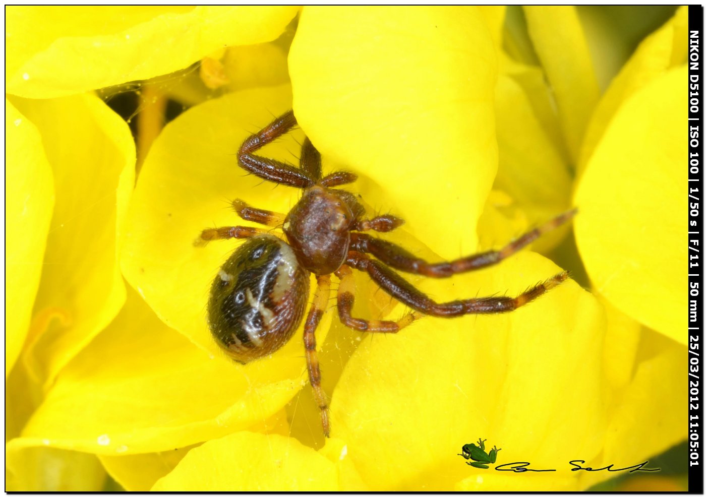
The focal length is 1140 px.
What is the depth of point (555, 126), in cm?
3.5
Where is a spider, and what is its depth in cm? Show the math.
Position in the image: (325, 252)
Edges: (200, 238), (568, 274)
Apparent size = sqrt((568 - 200)^2 + (274 - 238)^2) = 370 px
Actual size ≈ 1.2 cm
Depth = focal length * actual size / apparent size = 1140 * 1.2 / 370 = 3.7 cm
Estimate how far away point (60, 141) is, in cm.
3.3
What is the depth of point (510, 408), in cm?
3.0
